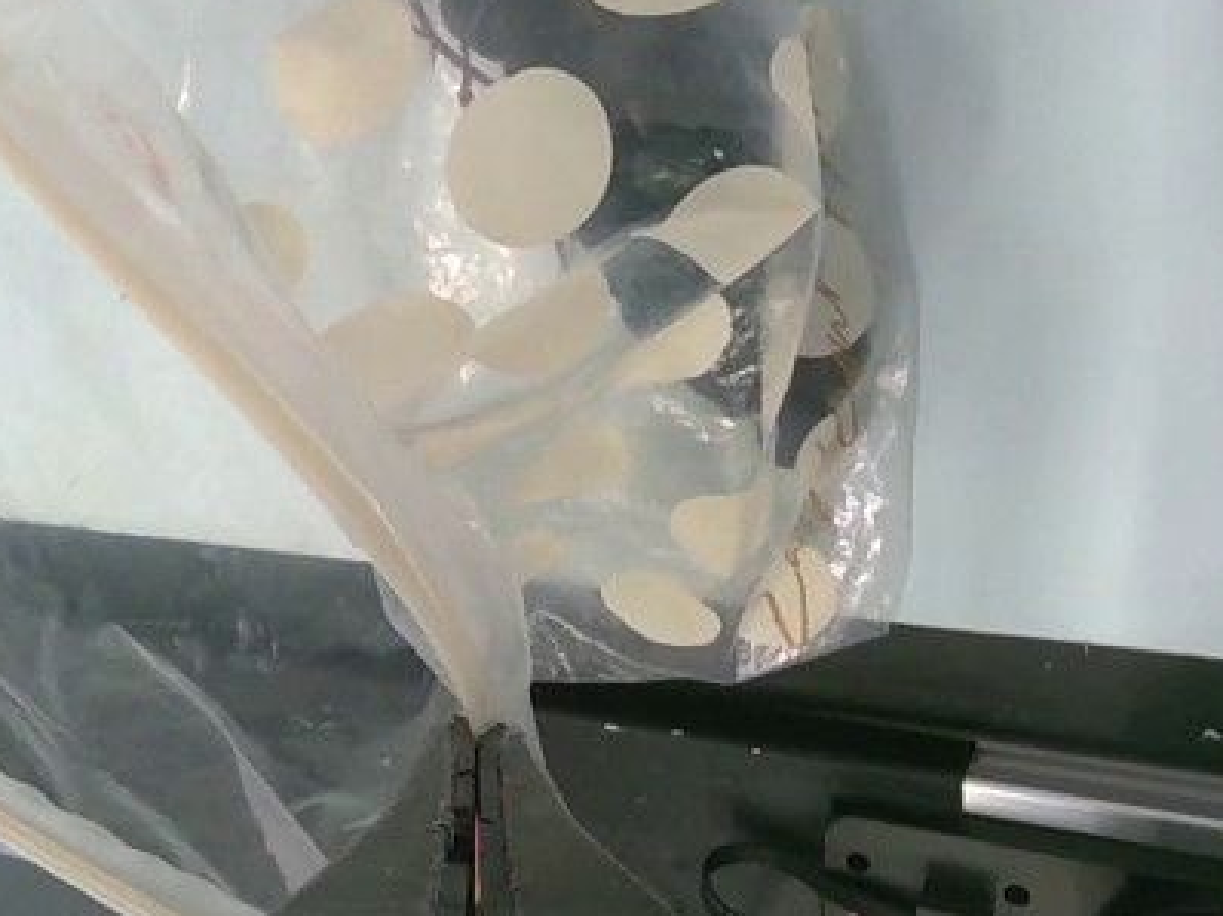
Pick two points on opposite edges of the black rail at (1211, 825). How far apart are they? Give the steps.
Physical span ≈ 2.0 cm
Edges: (1206, 857), (1221, 775)
Apparent span = sqrt((1221 - 1206)^2 + (857 - 775)^2) = 83 px
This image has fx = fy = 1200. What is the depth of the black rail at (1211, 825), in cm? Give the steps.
Distance from the camera = focal length * physical span / apparent span = 1200 * 2.0 / 83 = 28.9 cm
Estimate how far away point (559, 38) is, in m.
0.15
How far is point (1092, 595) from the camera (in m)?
0.28
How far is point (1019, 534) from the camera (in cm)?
28.5
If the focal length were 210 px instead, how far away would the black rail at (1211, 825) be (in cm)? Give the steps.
Distance from the camera = focal length * physical span / apparent span = 210 * 2.0 / 83 = 5.1 cm
